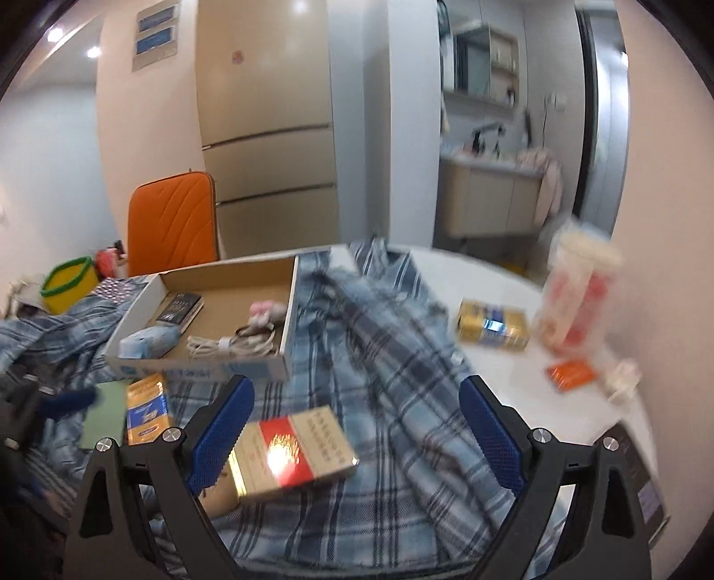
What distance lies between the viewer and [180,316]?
299 millimetres

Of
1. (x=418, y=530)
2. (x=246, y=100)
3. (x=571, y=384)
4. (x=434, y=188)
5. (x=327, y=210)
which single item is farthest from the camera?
(x=434, y=188)

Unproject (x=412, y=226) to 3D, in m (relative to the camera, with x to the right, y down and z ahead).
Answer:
(0.267, -0.359, 1.275)

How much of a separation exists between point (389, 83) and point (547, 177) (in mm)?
1034

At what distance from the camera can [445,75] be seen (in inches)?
45.49

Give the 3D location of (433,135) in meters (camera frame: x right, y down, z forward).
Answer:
(0.344, -0.738, 1.026)

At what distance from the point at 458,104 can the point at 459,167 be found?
614 millimetres

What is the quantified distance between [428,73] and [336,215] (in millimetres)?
780

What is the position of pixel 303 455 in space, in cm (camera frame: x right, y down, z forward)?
(-3.6, 10.5, 16.2)

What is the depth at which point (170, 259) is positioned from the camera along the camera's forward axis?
0.530 metres

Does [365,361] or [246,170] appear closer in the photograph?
[365,361]

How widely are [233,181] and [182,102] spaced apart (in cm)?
79.4

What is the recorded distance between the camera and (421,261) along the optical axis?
44.4 cm

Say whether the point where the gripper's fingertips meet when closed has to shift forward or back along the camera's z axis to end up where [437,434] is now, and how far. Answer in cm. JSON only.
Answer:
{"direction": "forward", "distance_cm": 4.5}

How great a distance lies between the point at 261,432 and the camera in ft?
0.560

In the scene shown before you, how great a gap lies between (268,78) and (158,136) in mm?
884

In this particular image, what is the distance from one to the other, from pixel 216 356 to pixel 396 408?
191mm

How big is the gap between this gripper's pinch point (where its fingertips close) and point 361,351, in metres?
0.148

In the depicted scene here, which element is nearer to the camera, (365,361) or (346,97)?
(365,361)

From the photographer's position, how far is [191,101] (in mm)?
988

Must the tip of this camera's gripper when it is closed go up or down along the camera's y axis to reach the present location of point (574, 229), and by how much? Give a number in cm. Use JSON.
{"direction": "up", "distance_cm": 11.7}

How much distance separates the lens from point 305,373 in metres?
0.262

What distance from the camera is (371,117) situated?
1195 millimetres

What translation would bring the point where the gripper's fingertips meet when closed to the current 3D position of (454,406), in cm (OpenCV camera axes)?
(7.4, 4.5, 6.3)

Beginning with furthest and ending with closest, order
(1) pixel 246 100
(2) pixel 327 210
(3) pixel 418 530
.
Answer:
(2) pixel 327 210, (1) pixel 246 100, (3) pixel 418 530

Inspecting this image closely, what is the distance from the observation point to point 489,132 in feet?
4.605
